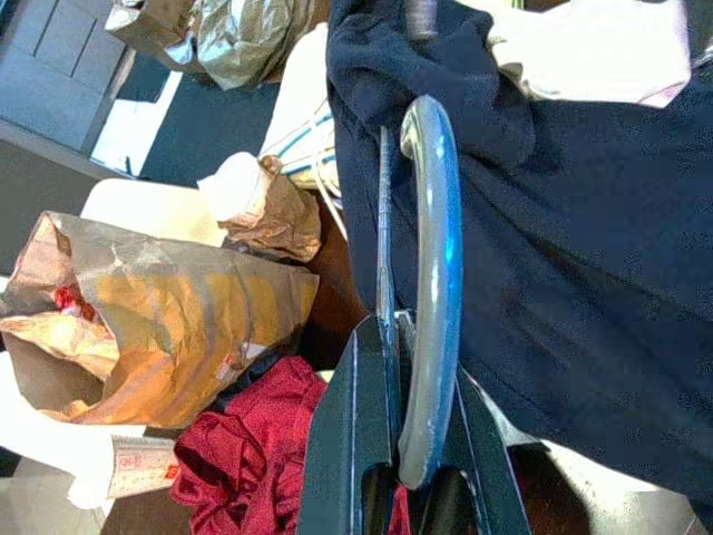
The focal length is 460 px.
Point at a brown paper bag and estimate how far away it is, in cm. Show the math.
Position in the image: (189, 311)
Opposite edges: (130, 423), (170, 241)
Size in the image = √((170 - 130)² + (423 - 241)²) = 186 px
Actual size ≈ 15.9 cm
Depth = focal length × actual size / size in the image = 460 × 15.9 / 186 = 39.3 cm
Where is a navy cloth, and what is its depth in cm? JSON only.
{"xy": [587, 337], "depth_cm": 22.2}
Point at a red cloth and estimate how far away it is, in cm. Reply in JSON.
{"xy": [241, 456], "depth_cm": 40.3}
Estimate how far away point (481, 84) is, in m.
0.234
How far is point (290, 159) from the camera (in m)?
0.571
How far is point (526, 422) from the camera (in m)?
0.262
